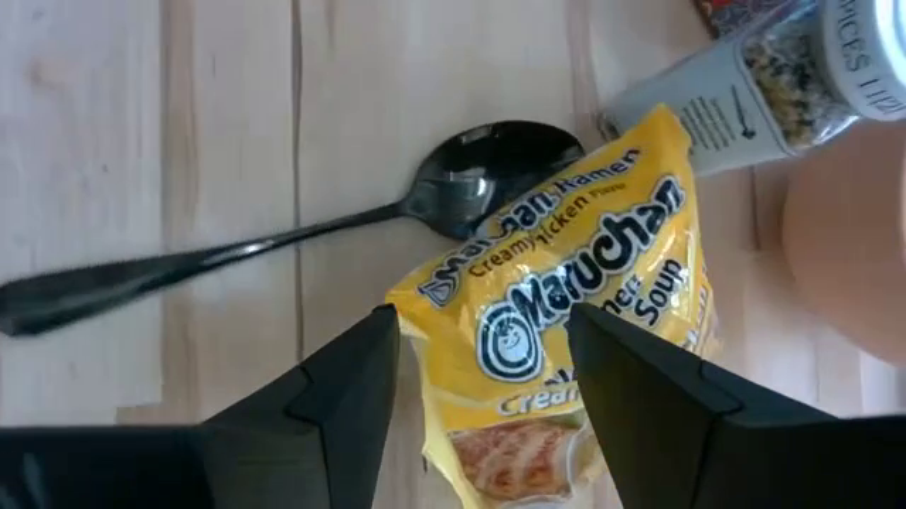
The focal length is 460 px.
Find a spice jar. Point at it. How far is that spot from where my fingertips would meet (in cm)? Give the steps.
Where the fingertips would meet: pixel (493, 331), depth ≈ 10.9 cm
Spice jar: pixel (803, 75), depth ≈ 13.1 cm
Ahead = object depth - fingertip depth = 13.1 - 10.9 = 2.2 cm
Right of the fingertips ≈ 9.1 cm
Down from the fingertips ≈ -6.9 cm
Straight-line distance = √(ahead² + right² + down²) = √(2.2² + 9.1² + (-6.9)²) = 11.6 cm
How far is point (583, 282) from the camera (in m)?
0.15
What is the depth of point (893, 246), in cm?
16.5
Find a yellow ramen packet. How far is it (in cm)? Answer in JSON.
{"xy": [592, 242], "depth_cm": 14.8}
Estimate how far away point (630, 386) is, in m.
0.08
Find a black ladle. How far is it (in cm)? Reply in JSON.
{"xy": [501, 156], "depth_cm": 17.7}
